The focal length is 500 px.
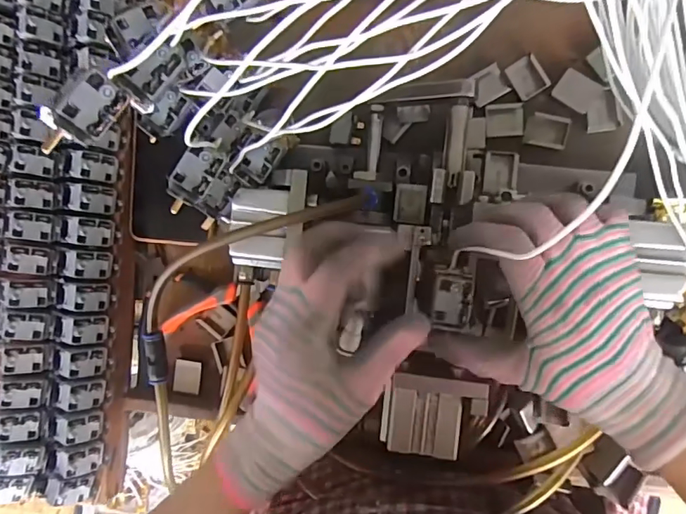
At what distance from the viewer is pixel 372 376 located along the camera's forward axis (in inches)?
10.99

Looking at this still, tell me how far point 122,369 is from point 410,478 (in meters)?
0.274

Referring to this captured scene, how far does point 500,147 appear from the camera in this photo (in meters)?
0.421

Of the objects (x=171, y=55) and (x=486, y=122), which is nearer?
(x=171, y=55)

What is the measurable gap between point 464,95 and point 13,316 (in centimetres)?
40.4

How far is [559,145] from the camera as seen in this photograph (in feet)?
1.351

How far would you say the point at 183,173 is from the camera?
0.987 ft

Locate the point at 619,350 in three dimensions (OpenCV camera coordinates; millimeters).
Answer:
(150, 51, 271)

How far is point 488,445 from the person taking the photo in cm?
40.4

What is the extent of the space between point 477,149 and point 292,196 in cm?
16.6

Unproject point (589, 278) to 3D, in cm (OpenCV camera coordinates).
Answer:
(13.4, 1.2, 27.2)

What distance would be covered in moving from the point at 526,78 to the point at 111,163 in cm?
36.1

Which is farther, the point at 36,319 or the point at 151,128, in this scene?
the point at 36,319

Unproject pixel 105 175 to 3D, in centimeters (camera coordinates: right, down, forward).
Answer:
(-20.4, -7.0, 43.0)

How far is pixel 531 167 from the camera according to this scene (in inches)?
15.88

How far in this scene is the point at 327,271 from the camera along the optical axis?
0.270 meters

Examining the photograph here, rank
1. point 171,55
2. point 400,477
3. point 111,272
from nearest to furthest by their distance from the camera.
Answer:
point 171,55 < point 400,477 < point 111,272

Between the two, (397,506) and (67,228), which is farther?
(67,228)

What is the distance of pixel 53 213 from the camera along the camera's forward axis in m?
0.430

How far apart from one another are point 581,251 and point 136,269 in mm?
374

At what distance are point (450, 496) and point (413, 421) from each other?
0.064 metres

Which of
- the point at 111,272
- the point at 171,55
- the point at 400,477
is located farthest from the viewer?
the point at 111,272

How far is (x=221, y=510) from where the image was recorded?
1.039 ft
